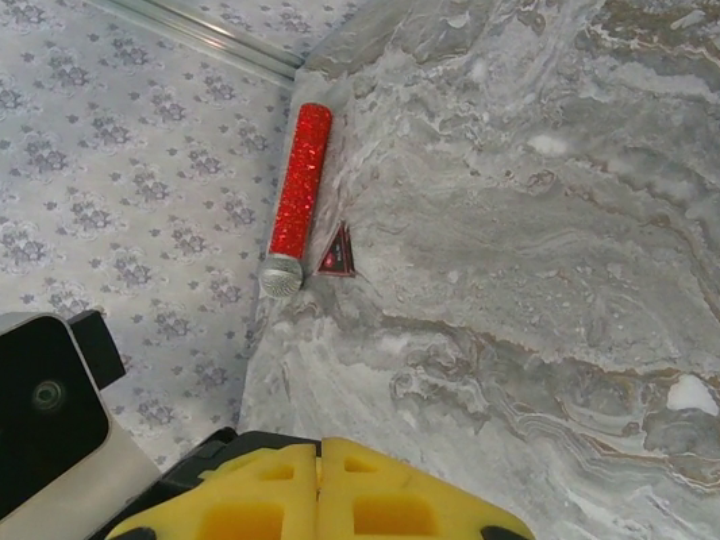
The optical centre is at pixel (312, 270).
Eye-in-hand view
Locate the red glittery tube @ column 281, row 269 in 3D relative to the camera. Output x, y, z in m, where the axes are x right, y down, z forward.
(-0.034, -0.001, 0.583)

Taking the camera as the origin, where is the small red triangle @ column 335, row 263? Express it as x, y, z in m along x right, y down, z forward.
(0.024, -0.007, 0.547)

